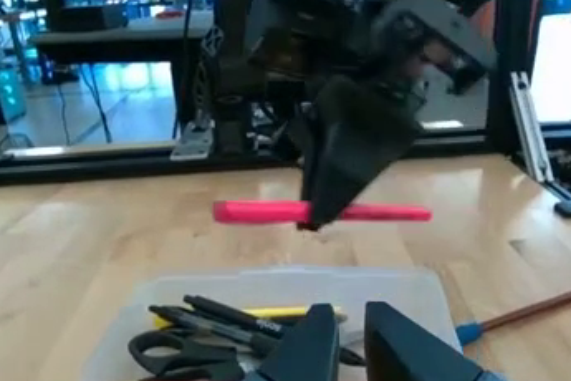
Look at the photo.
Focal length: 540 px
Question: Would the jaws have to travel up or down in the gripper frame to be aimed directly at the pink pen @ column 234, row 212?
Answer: Down

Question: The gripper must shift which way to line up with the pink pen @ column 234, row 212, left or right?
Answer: Left

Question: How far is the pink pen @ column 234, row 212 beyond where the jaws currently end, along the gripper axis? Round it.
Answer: Approx. 16 centimetres

